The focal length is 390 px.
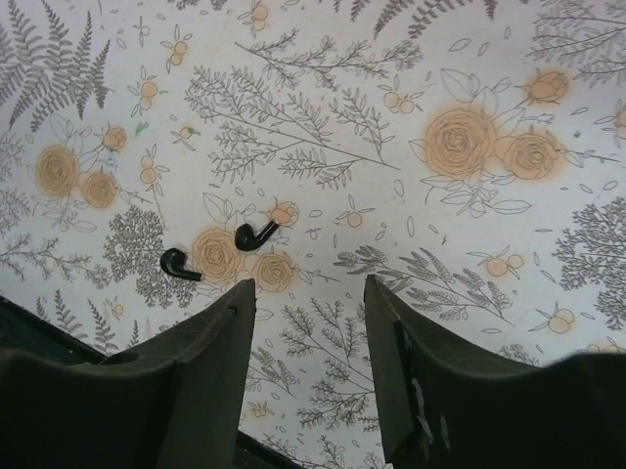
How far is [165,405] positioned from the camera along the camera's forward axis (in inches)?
2.38

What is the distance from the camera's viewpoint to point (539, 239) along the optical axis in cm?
22.1

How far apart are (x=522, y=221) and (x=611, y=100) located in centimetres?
8.0

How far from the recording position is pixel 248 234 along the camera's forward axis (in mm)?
250

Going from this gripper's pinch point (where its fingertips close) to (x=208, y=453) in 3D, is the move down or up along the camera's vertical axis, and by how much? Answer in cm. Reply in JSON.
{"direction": "down", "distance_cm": 2.9}

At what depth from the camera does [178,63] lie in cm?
26.5

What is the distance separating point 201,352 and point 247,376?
20.0 cm

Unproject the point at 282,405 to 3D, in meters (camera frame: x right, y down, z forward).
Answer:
(-0.021, 0.113, 0.261)

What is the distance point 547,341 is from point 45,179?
0.367 meters

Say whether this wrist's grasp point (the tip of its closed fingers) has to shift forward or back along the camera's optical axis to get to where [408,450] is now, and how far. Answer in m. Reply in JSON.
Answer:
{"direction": "back", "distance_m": 0.067}

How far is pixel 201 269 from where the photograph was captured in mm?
269

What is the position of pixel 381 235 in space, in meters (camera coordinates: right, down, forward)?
(0.043, -0.002, 0.241)

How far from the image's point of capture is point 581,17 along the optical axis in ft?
0.694

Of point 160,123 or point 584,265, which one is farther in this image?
point 160,123

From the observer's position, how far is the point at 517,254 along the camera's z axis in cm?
22.4

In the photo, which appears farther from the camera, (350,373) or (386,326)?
(350,373)

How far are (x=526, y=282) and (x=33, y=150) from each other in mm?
362

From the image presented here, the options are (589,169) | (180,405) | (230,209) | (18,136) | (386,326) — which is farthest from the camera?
(18,136)

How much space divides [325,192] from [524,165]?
11.9 cm

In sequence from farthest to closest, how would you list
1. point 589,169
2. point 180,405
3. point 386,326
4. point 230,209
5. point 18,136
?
point 18,136
point 230,209
point 589,169
point 386,326
point 180,405

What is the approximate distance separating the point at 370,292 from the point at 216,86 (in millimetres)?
193

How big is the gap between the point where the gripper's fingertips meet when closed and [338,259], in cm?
10.0

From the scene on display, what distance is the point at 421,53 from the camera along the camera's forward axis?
0.757ft

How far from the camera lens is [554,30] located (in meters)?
0.215

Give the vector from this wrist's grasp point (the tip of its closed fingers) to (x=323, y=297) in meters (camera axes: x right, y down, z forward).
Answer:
(0.008, 0.019, 0.102)

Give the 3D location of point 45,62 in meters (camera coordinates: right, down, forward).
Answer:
(-0.204, -0.135, 0.289)

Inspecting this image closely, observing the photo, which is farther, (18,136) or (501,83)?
(18,136)
